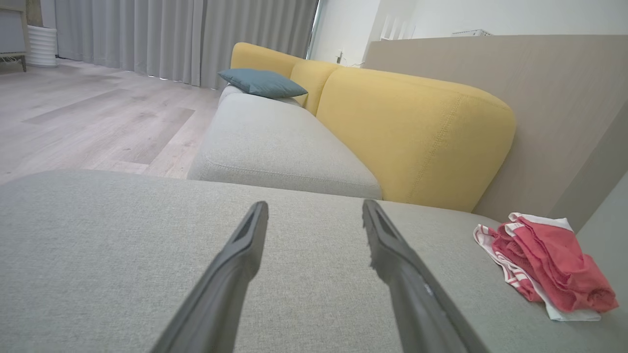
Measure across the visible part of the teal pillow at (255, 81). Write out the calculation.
True size: about 65.5 cm
Opposite edges: (218, 74), (307, 92)
Size in pixels = sqrt((307 - 218)^2 + (92 - 74)^2) = 91 px
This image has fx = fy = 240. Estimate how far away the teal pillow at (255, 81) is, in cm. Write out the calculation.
Depth = focal length * true size / size in pixels = 240 * 65.5 / 91 = 172.7 cm
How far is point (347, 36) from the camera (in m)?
2.134
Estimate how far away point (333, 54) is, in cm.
239.9
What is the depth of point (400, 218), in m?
0.472
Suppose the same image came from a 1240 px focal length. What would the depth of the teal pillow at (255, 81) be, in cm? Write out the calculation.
Depth = focal length * true size / size in pixels = 1240 * 65.5 / 91 = 892.5 cm
